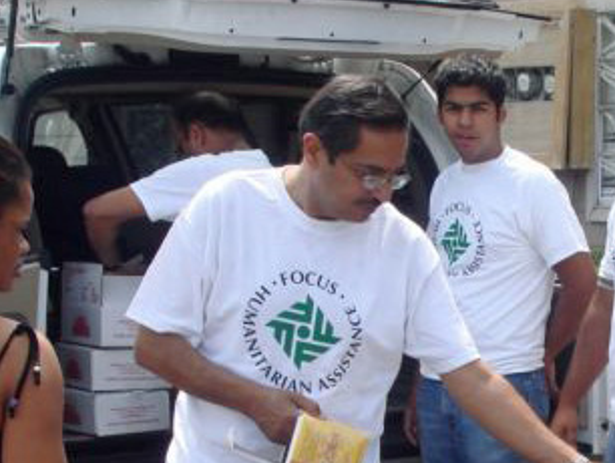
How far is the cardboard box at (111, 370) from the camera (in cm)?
516.8
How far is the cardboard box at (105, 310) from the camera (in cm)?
519.1
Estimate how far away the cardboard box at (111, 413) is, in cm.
517.2
